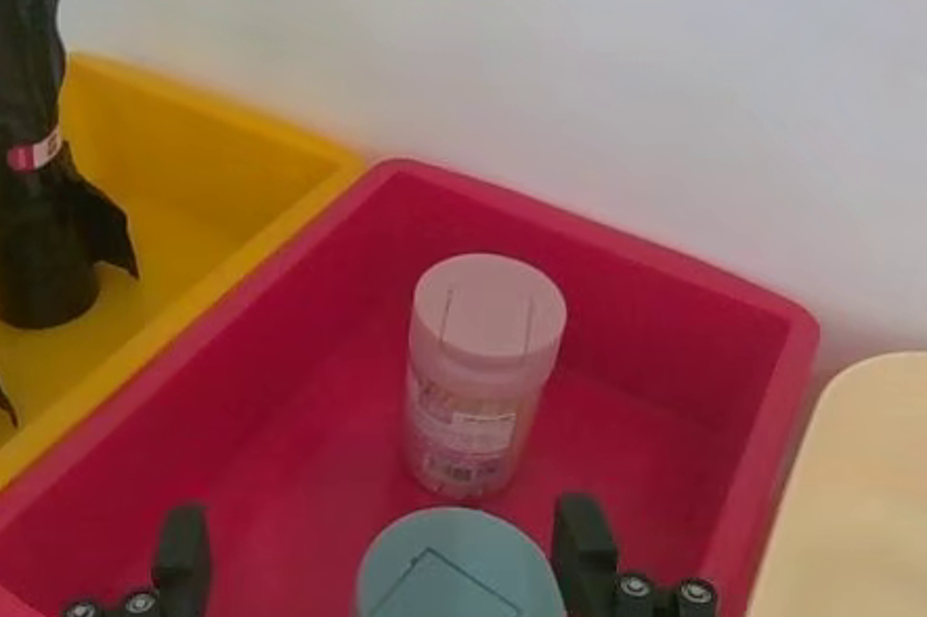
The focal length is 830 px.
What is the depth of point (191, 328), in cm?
27.2
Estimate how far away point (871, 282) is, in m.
0.285
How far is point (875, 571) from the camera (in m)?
0.292
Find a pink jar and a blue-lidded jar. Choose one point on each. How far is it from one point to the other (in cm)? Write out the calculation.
Pink jar: pixel (481, 376), depth ≈ 25.8 cm
Blue-lidded jar: pixel (449, 615), depth ≈ 18.8 cm
Gap in the image plane ≈ 5.5 cm
Depth gap = 25.8 − 18.8 = 7.0 cm
Total distance = √(gap in the image plane² + depth gap²) = √(5.5² + 7.0²) = 8.9 cm
